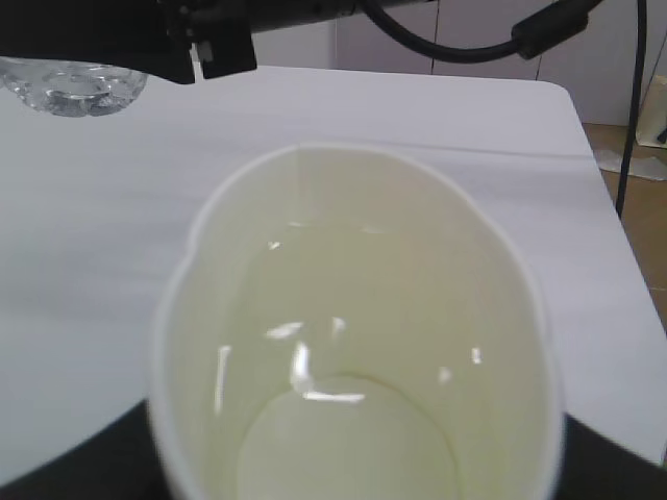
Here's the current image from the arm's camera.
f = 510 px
How far from the camera would you say the surface at (273, 101) is? Give it in metres.
about 0.504 m

Checking: how far is the surface at (273, 101) from the surface at (664, 144)? Give it in metres.
about 1.714 m

At what distance from the camera does the surface at (664, 144) appear? Give it in metres.
about 1.742 m

how far away is the surface at (459, 102) from the surface at (20, 435)
Give it in metres.
about 0.435 m

What's the depth to the surface at (97, 151)? Give it in metres.
about 0.421 m

Estimate depth: the surface at (20, 435). Give it in metres.
about 0.215 m

Out of the surface at (517, 234) and the surface at (459, 102), which one is the farther away?
the surface at (459, 102)

Give the 3D distance separating the surface at (517, 234) and the surface at (97, 151). Give it in metres.
about 0.330 m

